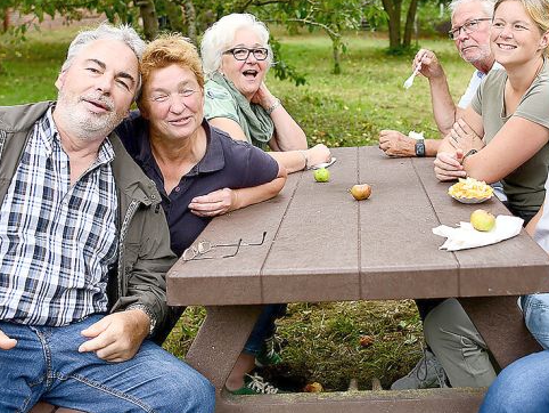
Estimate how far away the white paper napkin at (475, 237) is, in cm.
244.9
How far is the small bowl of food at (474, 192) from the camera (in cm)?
295.9
